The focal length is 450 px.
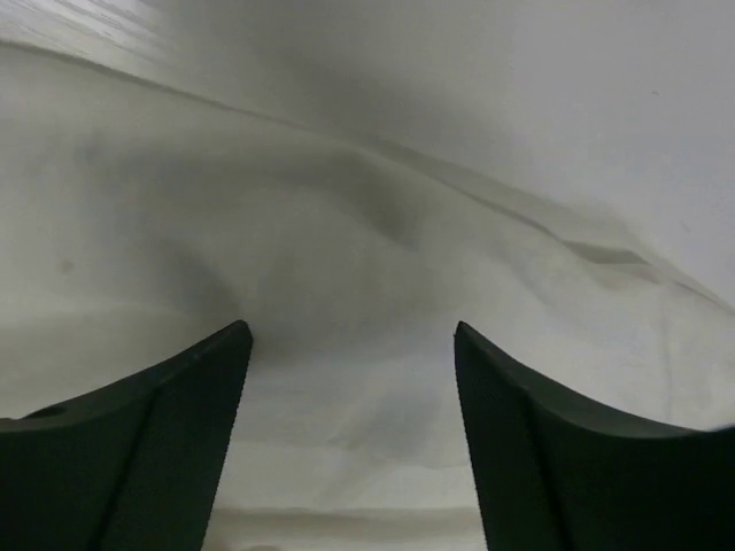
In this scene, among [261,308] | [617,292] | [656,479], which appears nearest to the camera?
[656,479]

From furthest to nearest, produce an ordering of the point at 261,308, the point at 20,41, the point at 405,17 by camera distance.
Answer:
the point at 261,308, the point at 405,17, the point at 20,41

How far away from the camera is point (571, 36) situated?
146 mm

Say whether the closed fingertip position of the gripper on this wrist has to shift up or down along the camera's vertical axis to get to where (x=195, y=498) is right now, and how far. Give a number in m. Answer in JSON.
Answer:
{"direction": "down", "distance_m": 0.032}

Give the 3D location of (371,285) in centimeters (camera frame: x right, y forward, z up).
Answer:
(0.1, 17.2, -0.2)

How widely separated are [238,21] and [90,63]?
0.038 metres

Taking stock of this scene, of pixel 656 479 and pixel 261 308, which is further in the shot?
pixel 261 308

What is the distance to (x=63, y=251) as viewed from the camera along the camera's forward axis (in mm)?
132

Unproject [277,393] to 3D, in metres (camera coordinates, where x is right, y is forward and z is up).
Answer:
(-0.037, 0.185, -0.046)

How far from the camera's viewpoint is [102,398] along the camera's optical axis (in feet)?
0.276

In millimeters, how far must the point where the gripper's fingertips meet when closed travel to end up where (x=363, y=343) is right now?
38

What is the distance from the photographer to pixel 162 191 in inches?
5.19

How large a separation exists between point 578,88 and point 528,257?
0.067 m

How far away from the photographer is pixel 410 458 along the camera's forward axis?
0.774 feet

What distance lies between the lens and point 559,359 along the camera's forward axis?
23.2 cm

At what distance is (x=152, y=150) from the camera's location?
12.6 cm

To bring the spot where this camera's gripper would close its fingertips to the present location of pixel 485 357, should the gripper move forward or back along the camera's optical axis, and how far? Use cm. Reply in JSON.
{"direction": "back", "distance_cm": 3.8}

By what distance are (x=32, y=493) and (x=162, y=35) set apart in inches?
4.17

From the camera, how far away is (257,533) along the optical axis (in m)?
0.229

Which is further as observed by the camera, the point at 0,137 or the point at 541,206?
the point at 541,206

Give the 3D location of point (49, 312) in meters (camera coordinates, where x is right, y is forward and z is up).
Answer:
(-0.099, 0.140, -0.010)

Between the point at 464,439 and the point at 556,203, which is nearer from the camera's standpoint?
the point at 556,203

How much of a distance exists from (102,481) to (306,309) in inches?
4.19

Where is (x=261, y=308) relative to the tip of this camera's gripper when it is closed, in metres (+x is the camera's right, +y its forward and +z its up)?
(-0.032, 0.013, 0.006)

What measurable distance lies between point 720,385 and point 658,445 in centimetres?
34.1

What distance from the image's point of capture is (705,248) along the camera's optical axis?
0.733 ft
